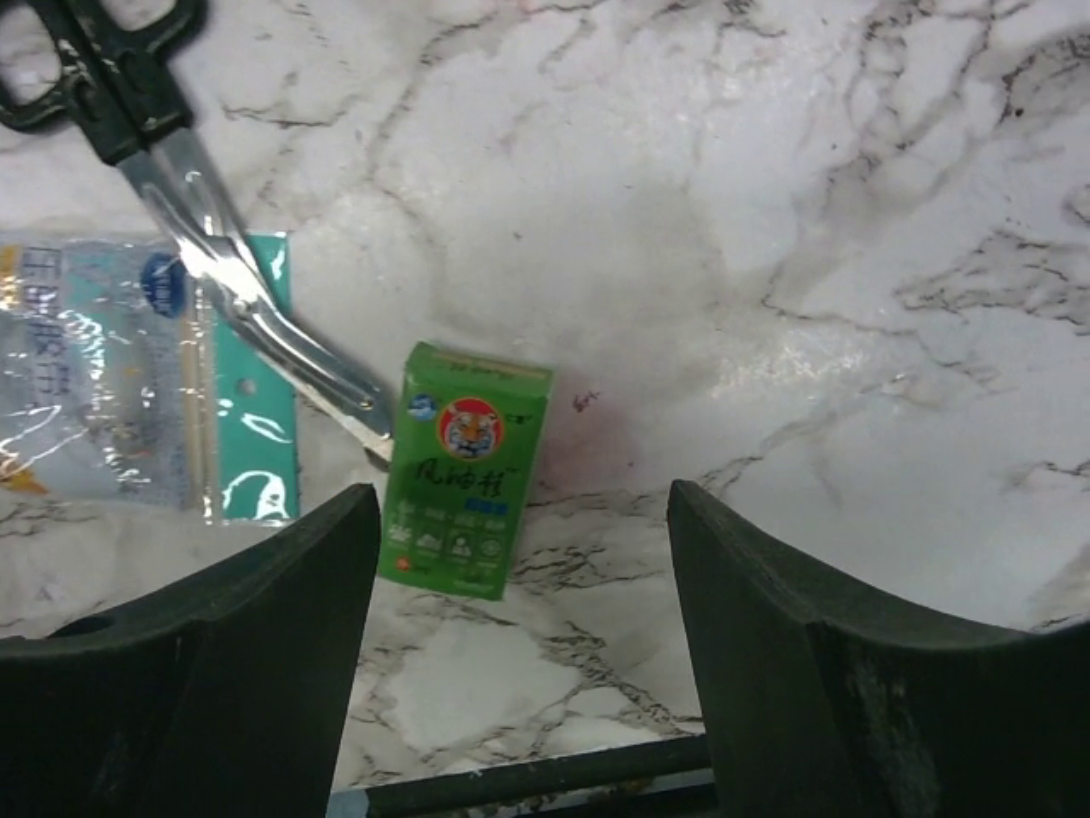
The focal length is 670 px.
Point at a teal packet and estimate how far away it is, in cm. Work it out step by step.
Location: (133, 399)
Edges: (149, 244), (149, 505)
Apparent size = 505 − 244 = 261 px
Actual size ≈ 6.8 cm
Distance from the camera = focal length × actual size ÷ apparent size = 670 × 6.8 ÷ 261 = 17.5 cm
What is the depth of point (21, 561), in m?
0.196
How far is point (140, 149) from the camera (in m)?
0.159
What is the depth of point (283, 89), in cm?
15.7
